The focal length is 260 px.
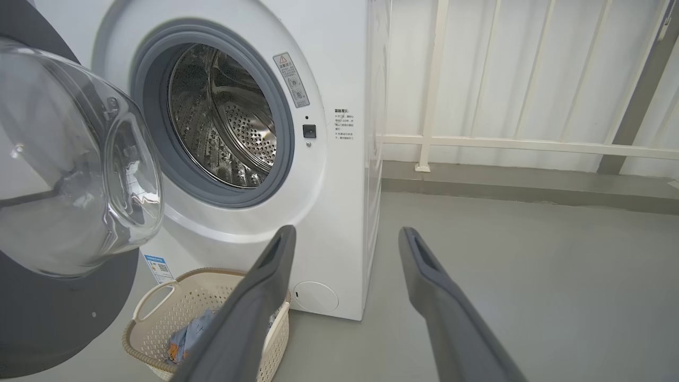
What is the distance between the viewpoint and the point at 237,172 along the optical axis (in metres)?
0.631

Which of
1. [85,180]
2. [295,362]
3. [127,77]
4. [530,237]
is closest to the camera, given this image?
[85,180]

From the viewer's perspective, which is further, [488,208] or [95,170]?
[488,208]

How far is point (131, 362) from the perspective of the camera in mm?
535

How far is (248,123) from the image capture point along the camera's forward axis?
29.14 inches

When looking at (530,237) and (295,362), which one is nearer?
(295,362)

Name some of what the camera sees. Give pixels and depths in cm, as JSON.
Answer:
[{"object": "white railing", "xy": [530, 143], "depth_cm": 107.2}]

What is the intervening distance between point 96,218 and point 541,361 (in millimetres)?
787

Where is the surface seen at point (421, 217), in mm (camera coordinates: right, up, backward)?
(322, -106, -1015)

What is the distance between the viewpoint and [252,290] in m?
0.069

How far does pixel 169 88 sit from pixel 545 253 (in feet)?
3.621

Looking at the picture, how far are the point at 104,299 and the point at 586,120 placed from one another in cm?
156.1

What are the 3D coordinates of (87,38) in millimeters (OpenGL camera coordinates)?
(-426, 256, -417)

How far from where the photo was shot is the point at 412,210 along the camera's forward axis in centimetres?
106.1

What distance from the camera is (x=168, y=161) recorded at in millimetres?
524

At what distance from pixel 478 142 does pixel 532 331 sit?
2.510 feet

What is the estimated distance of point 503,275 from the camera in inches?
28.83

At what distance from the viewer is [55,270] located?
26.2cm
